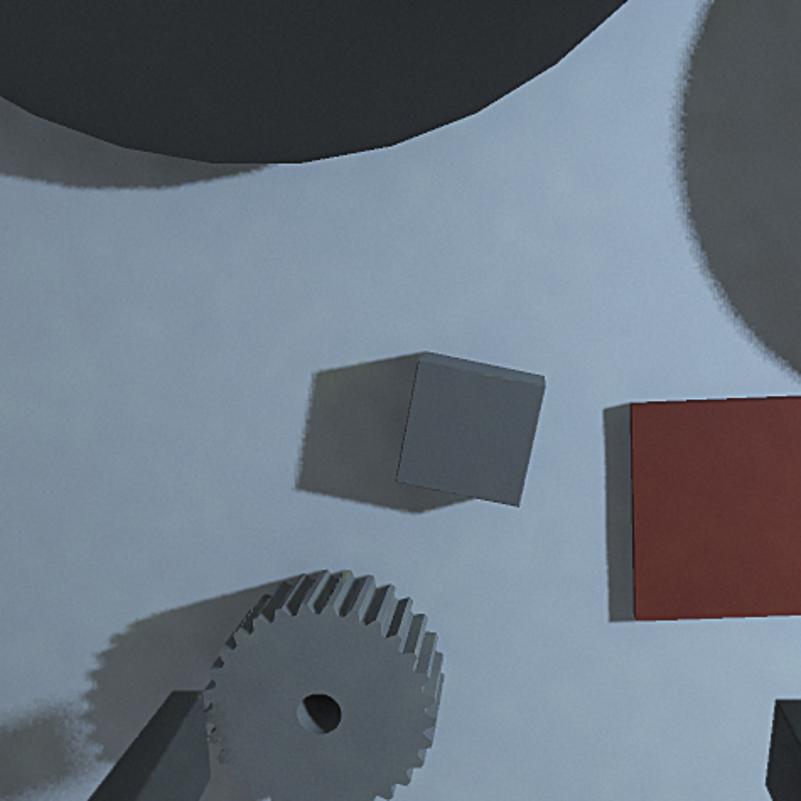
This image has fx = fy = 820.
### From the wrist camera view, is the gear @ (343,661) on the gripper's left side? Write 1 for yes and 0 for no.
1

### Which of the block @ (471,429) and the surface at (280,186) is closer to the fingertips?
the block @ (471,429)

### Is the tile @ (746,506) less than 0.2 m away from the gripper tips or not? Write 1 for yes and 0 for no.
1

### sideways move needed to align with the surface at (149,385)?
left by 0.090 m

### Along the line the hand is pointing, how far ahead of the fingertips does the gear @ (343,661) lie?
0.063 m

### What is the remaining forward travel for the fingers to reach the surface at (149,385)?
0.092 m

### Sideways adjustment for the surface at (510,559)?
right by 0.003 m

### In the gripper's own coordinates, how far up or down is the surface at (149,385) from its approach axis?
up by 0.037 m

